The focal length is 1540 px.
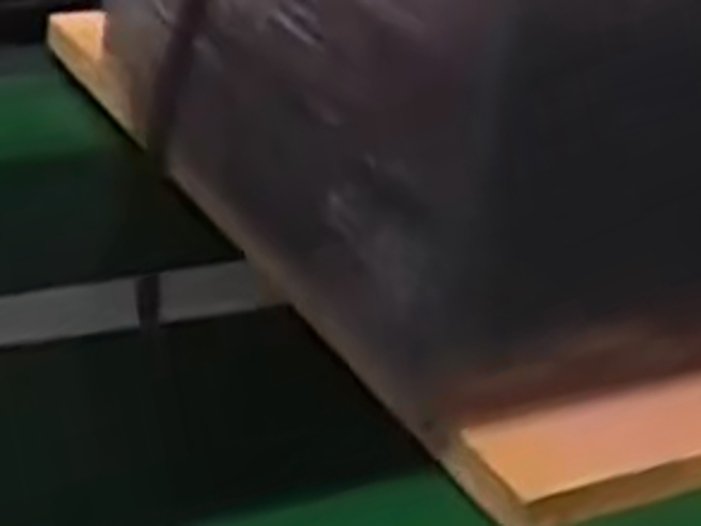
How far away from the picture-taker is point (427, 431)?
75.9 cm

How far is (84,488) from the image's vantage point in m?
0.76

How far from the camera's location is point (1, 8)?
1.13 metres

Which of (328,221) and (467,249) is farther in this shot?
(328,221)

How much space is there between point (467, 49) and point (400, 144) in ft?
0.23

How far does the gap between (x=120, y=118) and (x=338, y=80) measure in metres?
0.31

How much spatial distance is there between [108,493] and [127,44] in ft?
1.15

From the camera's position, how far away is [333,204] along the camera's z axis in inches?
30.42

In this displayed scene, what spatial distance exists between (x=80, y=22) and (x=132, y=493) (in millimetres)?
448

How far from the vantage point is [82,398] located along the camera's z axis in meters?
0.76

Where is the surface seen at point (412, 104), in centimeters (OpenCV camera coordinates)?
(2.8, -7.2, 69.7)

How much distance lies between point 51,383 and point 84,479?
5.0 cm

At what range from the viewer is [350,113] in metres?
0.74

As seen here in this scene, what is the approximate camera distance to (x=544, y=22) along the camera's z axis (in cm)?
67.1

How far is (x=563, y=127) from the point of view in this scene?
2.284 ft

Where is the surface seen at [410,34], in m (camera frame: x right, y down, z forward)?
(0.027, -0.102, 0.688)

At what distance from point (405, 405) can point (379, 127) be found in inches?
5.48

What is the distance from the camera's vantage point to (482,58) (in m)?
0.66

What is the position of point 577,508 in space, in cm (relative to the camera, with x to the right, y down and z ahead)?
(10.6, 11.4, 73.4)

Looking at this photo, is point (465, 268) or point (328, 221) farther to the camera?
point (328, 221)
